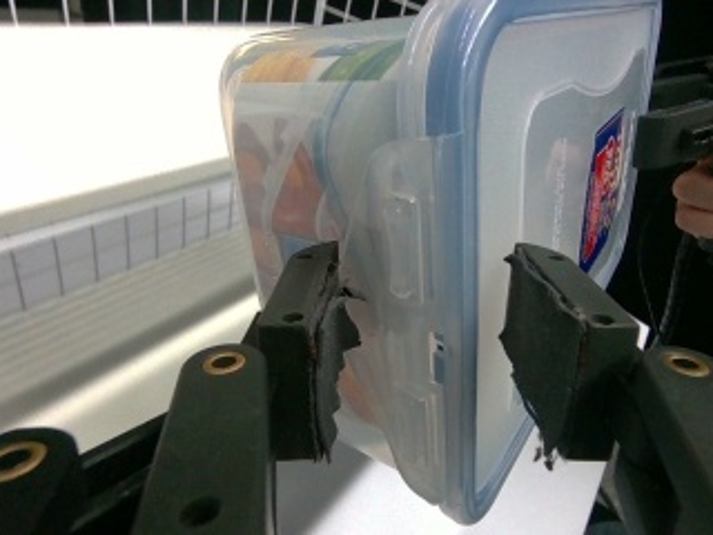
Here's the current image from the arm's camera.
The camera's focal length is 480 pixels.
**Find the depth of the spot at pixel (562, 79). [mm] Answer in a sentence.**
From the lens, the spot at pixel (562, 79) is about 140 mm away.

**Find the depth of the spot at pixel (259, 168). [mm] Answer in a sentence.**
From the lens, the spot at pixel (259, 168) is about 146 mm away.

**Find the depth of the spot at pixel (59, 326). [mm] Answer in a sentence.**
From the lens, the spot at pixel (59, 326) is about 331 mm away.

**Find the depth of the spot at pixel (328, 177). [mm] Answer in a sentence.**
From the lens, the spot at pixel (328, 177) is about 115 mm away.

